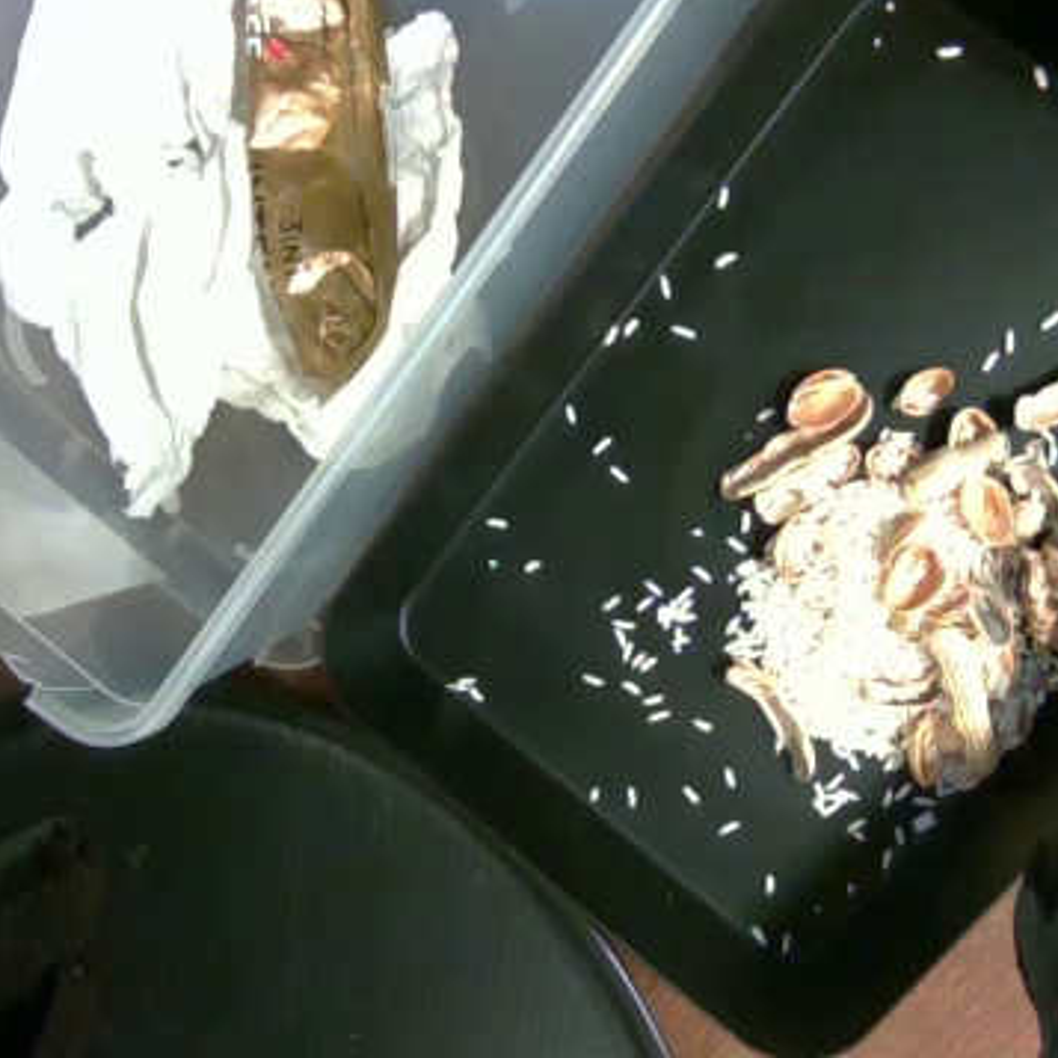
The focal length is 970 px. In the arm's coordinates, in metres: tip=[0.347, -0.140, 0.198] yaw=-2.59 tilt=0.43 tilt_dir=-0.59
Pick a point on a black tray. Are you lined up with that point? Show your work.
Black tray: pixel (923, 173)
Going straight down, the gripper lands at: (682, 610)
Offset right in the image ≈ 0.066 m
Offset up in the image ≈ 0.127 m
Image right, in the arm's axes = (cos(yaw), sin(yaw)) = (cos(-2.59), sin(-2.59)) = (-0.852, -0.524)
Image up, in the arm's axes = (-sin(yaw), cos(yaw)) = (0.524, -0.852)
Move = offset right × image right + offset up × image up = 0.066 × (-0.852, -0.524) + 0.127 × (0.524, -0.852) = (0.010, -0.143) m
Goal = tip + move = (0.347, -0.140) + (0.010, -0.143) = (0.357, -0.283) m
Length of the move = √(0.010² + (-0.143)²) = 0.143 m
Lined up (within 0.02 m)? 0.143 ≥ 0.02, so no
